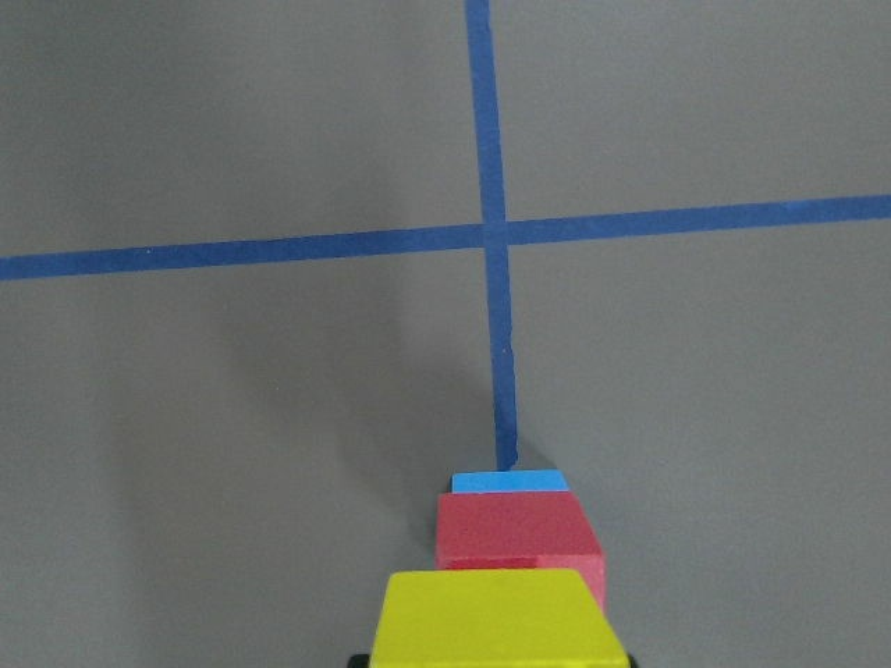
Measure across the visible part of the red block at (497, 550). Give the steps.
Physical size ~ 5.1 cm
Endpoints: (436, 550), (602, 550)
Apparent size = 602 - 436 = 166 px
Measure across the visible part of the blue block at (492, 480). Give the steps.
Physical size ~ 4.8 cm
Endpoints: (452, 482), (564, 479)
Apparent size = sqrt((564 - 452)**2 + (482 - 479)**2) = 112 px
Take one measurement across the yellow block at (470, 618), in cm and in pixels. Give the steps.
Physical size ~ 5.2 cm
Endpoints: (380, 618), (604, 618)
Apparent size = 604 - 380 = 224 px
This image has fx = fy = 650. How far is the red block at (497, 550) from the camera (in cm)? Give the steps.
Depth = focal length * physical size / apparent size = 650 * 5.1 / 166 = 20.0 cm
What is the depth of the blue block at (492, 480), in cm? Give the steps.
Depth = focal length * physical size / apparent size = 650 * 4.8 / 112 = 27.9 cm
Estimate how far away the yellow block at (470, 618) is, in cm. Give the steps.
Depth = focal length * physical size / apparent size = 650 * 5.2 / 224 = 15.1 cm
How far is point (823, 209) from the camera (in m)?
0.274
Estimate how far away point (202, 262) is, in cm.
28.0
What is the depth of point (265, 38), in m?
0.267
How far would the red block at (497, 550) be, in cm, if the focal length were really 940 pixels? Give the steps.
Depth = focal length * physical size / apparent size = 940 * 5.1 / 166 = 28.9 cm
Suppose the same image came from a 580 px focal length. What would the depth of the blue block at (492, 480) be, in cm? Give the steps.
Depth = focal length * physical size / apparent size = 580 * 4.8 / 112 = 24.9 cm
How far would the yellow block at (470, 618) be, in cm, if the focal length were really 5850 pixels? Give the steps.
Depth = focal length * physical size / apparent size = 5850 * 5.2 / 224 = 135.8 cm
